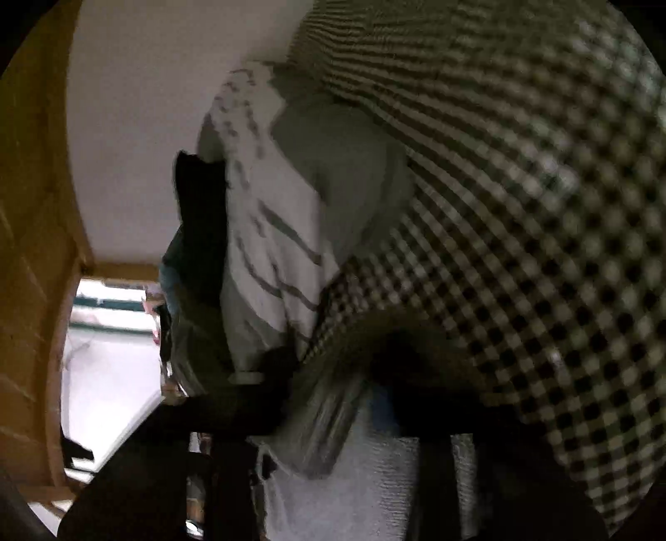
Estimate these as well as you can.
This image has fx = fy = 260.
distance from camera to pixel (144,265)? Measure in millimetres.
approx. 1083 millimetres
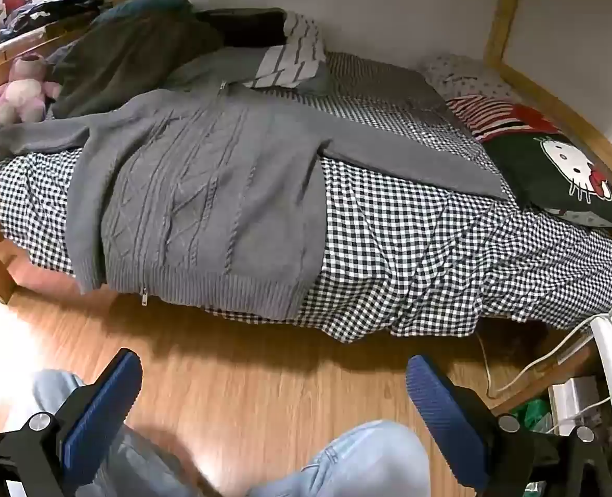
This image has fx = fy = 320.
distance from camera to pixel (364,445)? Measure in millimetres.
approx. 329 millimetres
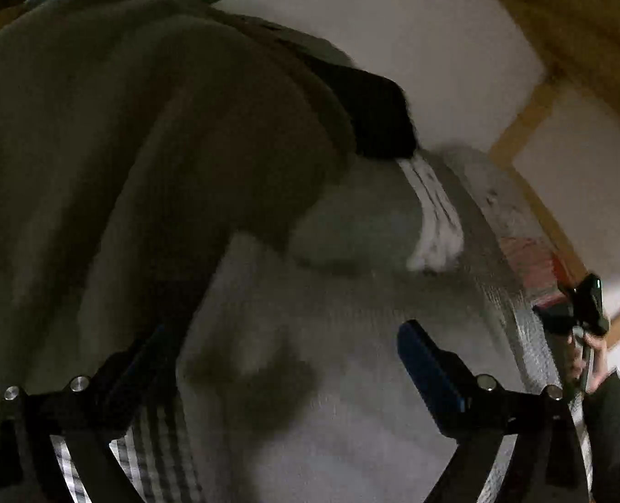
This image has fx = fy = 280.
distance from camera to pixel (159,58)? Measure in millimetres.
approx. 162 millimetres
